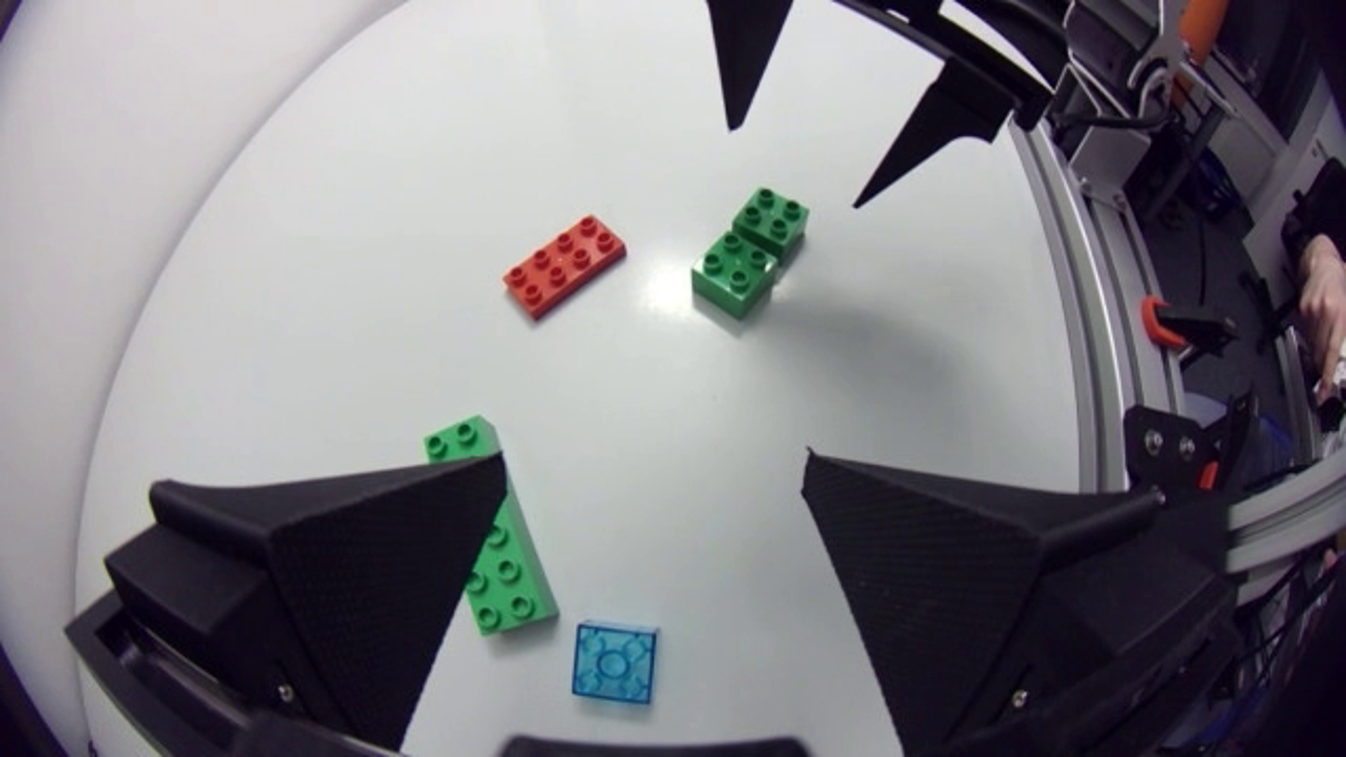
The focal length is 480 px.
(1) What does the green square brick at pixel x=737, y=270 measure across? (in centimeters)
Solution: Something like 3.3 centimeters.
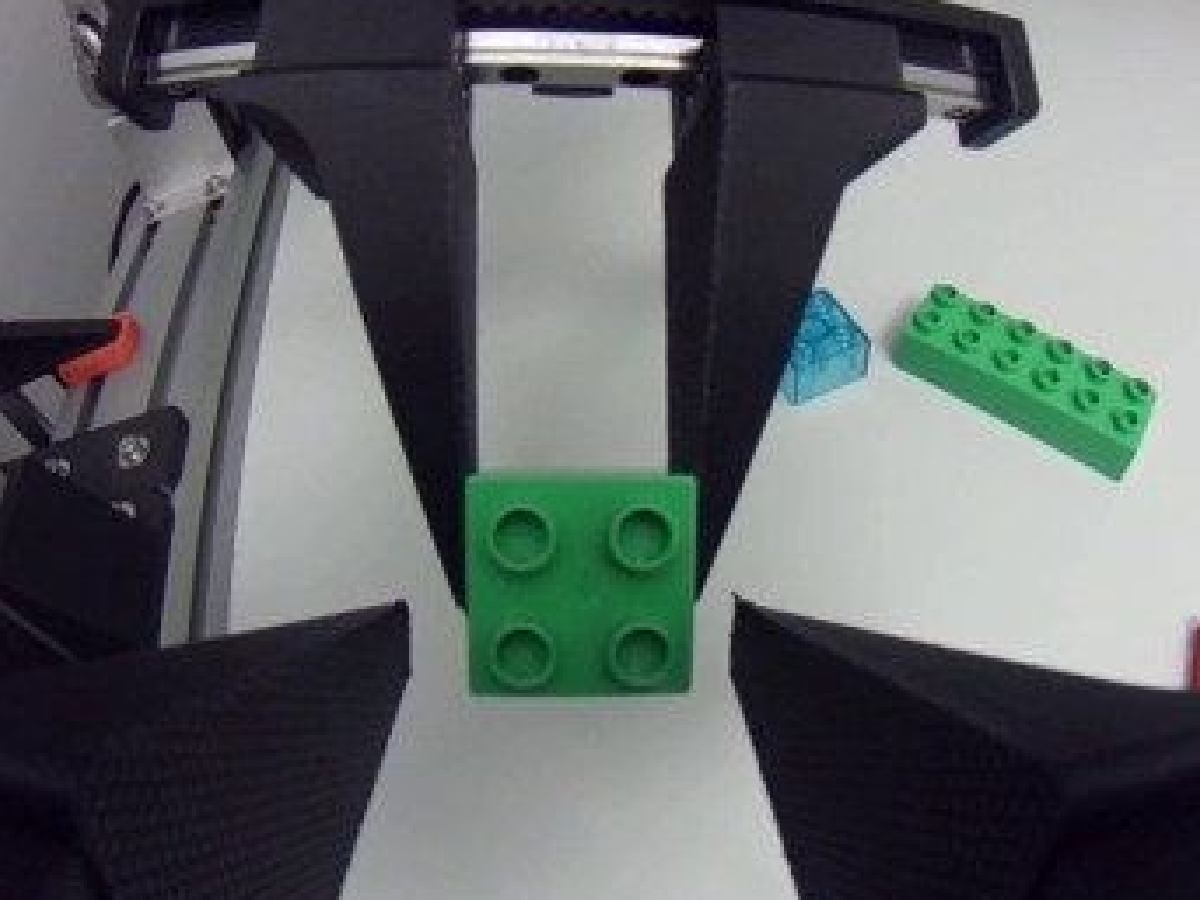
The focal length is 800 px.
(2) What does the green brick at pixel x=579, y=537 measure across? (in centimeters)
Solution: Something like 3.0 centimeters.
